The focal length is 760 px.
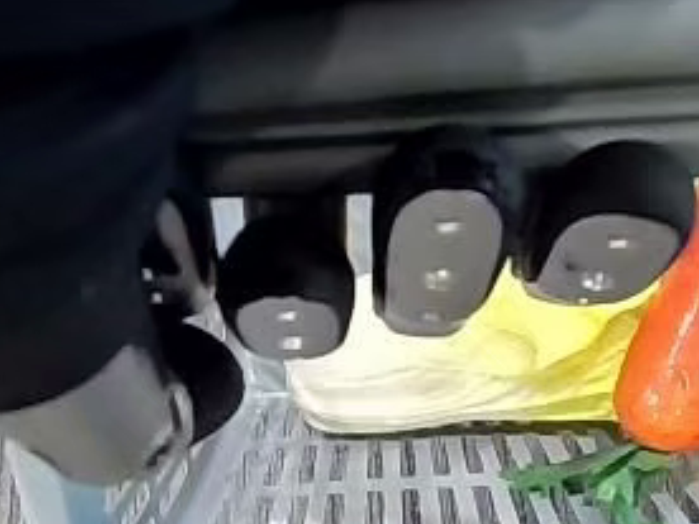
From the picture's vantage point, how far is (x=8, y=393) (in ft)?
0.234

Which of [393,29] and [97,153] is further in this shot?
[393,29]

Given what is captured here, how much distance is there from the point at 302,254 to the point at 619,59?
3.9 cm

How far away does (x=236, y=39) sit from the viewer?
0.271 ft

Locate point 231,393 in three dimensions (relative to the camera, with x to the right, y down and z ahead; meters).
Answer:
(-0.017, 0.019, 0.107)

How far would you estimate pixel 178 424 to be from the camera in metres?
0.094

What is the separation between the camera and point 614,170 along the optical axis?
8.7 centimetres

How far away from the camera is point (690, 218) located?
86 mm

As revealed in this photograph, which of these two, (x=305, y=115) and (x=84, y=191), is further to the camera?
(x=305, y=115)

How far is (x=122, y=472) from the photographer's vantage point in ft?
0.296

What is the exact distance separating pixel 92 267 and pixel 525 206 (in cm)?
5.0

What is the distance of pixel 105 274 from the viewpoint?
67mm

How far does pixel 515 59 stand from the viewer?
3.24 inches

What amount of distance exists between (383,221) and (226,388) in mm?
37

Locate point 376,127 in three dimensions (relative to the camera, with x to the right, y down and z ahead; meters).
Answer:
(0.003, -0.015, 0.087)

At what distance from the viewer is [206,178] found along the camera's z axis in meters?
0.092

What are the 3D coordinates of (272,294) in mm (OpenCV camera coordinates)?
(-9, 4, 90)

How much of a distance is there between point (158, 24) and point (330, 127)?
0.109 feet

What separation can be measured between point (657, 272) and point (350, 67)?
4.1cm

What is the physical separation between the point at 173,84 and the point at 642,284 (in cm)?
5.9
